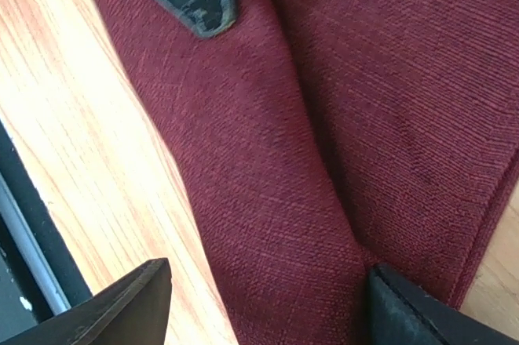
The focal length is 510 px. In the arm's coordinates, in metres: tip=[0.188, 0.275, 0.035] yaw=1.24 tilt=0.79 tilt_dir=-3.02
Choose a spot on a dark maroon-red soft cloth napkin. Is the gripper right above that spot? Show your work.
Dark maroon-red soft cloth napkin: at (352, 114)
Going straight down, the gripper lands at: (265, 273)
Error right in the picture ≈ 0.020 m
Error up in the picture ≈ 0.046 m
Picture right, in the arm's axes = (cos(yaw), sin(yaw)) = (cos(1.24), sin(1.24)) = (0.325, 0.946)
Picture up, in the arm's axes = (-sin(yaw), cos(yaw)) = (-0.946, 0.325)
Move = error right × picture right + error up × picture up = 0.020 × (0.325, 0.946) + 0.046 × (-0.946, 0.325) = (-0.037, 0.034) m
Target = tip + move = (0.188, 0.275) + (-0.037, 0.034) = (0.151, 0.309) m
Length of the move = √((-0.037)² + 0.034²) = 0.050 m
Lined up (within 0.02 m)? 0.050 ≥ 0.02, so no
